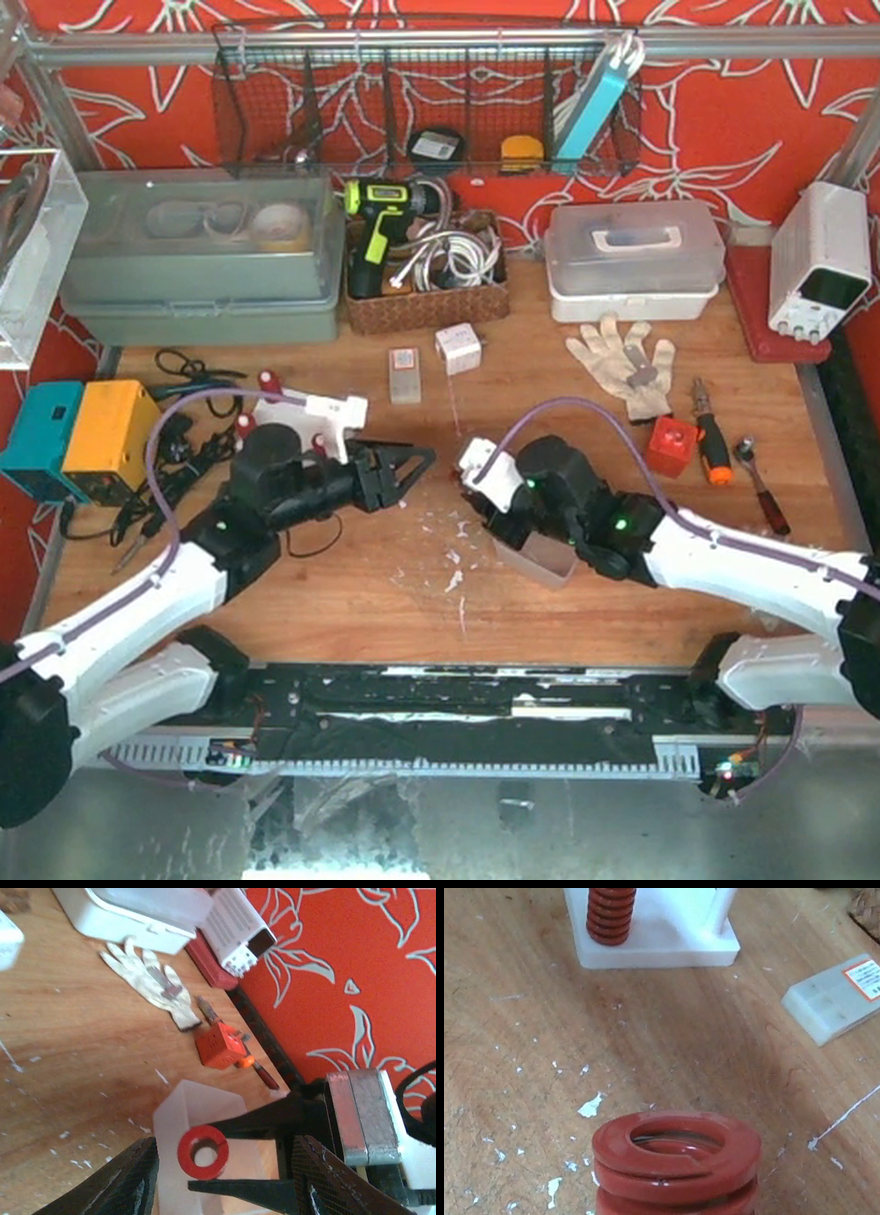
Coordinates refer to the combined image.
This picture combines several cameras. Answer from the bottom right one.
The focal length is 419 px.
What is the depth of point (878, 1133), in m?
0.286
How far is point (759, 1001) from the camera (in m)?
0.317
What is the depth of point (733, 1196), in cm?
6.5
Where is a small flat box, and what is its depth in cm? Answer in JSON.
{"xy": [840, 993], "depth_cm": 31.5}
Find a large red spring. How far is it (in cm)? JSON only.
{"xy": [675, 1176], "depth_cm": 6.0}
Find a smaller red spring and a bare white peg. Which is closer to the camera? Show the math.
Smaller red spring: at (613, 897), depth ≈ 25.4 cm
Bare white peg: at (727, 895), depth ≈ 28.3 cm
Comparison: 25.4 < 28.3
Answer: smaller red spring
